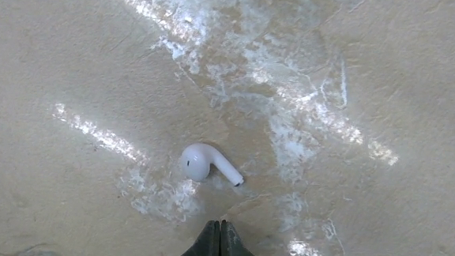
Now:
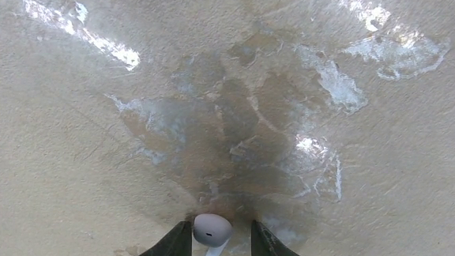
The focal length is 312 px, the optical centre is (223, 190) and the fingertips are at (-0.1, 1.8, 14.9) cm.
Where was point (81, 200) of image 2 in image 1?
[96, 99]
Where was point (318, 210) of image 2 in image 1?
[325, 118]
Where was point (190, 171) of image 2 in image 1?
[206, 67]
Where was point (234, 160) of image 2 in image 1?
[247, 56]
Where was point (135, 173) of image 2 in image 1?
[154, 68]
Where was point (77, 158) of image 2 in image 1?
[103, 49]
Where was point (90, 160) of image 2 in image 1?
[115, 52]
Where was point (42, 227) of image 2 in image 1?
[47, 134]
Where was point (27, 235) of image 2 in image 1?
[29, 144]
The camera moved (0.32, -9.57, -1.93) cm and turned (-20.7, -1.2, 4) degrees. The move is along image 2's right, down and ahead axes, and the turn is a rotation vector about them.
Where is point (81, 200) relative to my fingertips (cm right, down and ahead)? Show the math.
Match in image 1: (96, 99)
Lens distortion: small
Without the rotation = (96, 99) rotated by (20.7, 1.2, -4) degrees = (68, -31)
Parallax in y = -31 - 200 = -231 px
Pixels from centre = -31 - 190 = -221 px
Depth = (focal length * move down - pixels from centre * move ahead) / parallax = (312 * (-9.57) - (-221) * (-1.93)) / (-231) = (-2985.84 - 426.53) / (-231) = -3412.37 / (-231) = 14.8 cm
Right of the camera = (x - centre x) * depth / focal length = (81 - 223) * 14.8 / 312 = -6.7 cm
Down from the camera = (y - centre y) * depth / focal length = (200 - 190) * 14.8 / 312 = 0.5 cm
Offset = (right, down, depth) - fingertips = (-6.7, 0.5, 14.8) - (-0.1, 1.8, 14.9) = (-6.6, -1.3, -0.1) cm
Between the fingers? no
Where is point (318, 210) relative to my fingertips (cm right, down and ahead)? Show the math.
Match in image 1: (325, 118)
Lens distortion: small
Without the rotation = (325, 118) rotated by (20.7, 1.2, -4) degrees = (340, -28)
Parallax in y = -28 - 210 = -238 px
Pixels from centre = -28 - 190 = -218 px
Depth = (focal length * move down - pixels from centre * move ahead) / parallax = (312 * (-9.57) - (-218) * (-1.93)) / (-238) = (-2985.84 - 420.74) / (-238) = -3406.58 / (-238) = 14.3 cm
Right of the camera = (x - centre x) * depth / focal length = (318 - 223) * 14.3 / 312 = 4.4 cm
Down from the camera = (y - centre y) * depth / focal length = (210 - 190) * 14.3 / 312 = 0.9 cm
Offset = (right, down, depth) - fingertips = (4.4, 0.9, 14.3) - (-0.1, 1.8, 14.9) = (4.5, -0.9, -0.6) cm
Between the fingers? maybe
